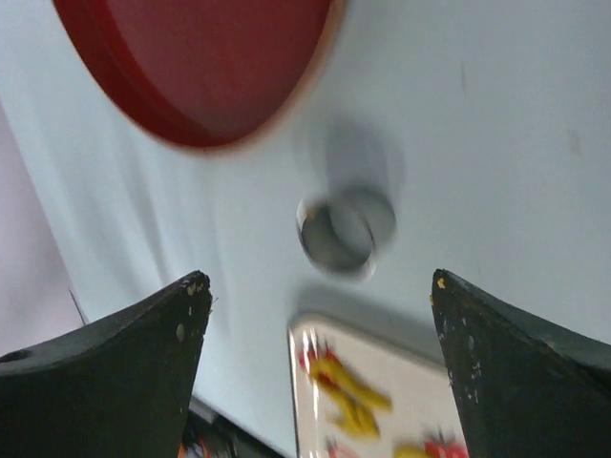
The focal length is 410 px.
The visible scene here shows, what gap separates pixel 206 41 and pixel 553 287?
286mm

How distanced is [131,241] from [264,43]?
1.117ft

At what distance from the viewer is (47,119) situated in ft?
1.71

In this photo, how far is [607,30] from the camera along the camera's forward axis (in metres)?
0.17

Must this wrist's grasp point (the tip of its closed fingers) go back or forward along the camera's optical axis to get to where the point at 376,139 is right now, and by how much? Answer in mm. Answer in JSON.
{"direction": "forward", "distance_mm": 107}

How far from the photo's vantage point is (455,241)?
25.2cm

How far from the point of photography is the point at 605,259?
0.668 feet

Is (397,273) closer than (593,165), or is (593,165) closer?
(593,165)

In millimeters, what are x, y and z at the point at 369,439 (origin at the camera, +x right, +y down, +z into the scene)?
(61, 200, 385)

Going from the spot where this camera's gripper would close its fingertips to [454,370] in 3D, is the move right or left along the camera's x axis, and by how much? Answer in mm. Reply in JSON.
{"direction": "right", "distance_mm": 39}

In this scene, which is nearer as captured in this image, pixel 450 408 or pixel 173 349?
pixel 173 349

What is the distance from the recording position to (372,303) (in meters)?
0.31

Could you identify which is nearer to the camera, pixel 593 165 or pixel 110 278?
pixel 593 165

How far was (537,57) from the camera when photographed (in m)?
0.19

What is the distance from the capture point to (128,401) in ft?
0.28

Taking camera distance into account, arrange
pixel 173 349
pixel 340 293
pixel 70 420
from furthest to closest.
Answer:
pixel 340 293 > pixel 173 349 > pixel 70 420

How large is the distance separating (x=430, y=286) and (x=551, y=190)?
101 mm

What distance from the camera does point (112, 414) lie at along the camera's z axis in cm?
8.0

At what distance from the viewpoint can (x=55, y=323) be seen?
76.1 centimetres

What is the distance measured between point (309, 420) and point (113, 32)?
1.377ft

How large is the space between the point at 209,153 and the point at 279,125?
2.55 inches

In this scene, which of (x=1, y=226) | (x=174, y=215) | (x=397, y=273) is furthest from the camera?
(x=1, y=226)

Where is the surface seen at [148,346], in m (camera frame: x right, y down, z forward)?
(-0.036, 0.027, 0.096)

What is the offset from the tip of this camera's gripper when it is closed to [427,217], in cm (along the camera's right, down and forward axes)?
(7.2, -2.5, 10.7)

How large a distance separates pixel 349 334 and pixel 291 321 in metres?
0.07

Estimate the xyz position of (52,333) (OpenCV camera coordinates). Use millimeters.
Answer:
(-462, 191, 759)

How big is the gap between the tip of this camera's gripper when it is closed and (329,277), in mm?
185
